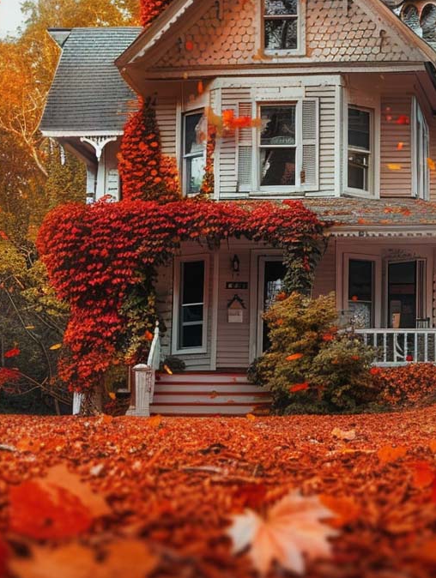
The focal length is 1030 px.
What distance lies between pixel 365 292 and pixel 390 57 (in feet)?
15.0

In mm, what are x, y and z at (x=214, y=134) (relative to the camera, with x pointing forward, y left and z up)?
(19257, 74, 2907)

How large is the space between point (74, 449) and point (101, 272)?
44.3 ft

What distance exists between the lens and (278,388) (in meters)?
16.1

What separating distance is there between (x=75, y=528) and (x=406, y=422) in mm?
7978

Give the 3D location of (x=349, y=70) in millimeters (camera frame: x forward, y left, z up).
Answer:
(18972, -2456, 4079)

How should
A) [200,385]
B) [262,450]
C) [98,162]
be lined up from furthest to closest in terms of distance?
[98,162] > [200,385] > [262,450]

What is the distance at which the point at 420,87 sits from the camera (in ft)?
64.7

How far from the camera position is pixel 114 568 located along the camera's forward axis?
173 cm

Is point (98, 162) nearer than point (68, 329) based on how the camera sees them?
No

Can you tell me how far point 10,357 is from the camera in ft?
96.9

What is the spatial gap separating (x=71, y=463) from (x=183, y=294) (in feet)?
52.7

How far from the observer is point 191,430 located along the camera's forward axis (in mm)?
9507

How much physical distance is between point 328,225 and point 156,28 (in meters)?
4.91

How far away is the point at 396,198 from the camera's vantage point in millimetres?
19850

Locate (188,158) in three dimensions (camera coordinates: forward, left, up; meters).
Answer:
(20.06, 0.58, 2.55)

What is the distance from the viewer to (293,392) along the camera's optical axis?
609 inches

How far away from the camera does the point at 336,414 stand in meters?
13.8

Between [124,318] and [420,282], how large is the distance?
5839 millimetres

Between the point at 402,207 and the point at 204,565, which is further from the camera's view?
the point at 402,207

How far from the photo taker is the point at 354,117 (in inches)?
770

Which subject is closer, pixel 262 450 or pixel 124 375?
pixel 262 450

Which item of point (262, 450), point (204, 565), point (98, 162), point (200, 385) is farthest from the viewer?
point (98, 162)
